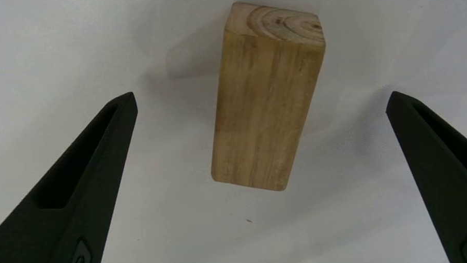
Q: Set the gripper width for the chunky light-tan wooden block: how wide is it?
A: About 2.8 centimetres
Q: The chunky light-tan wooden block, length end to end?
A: About 6.4 centimetres
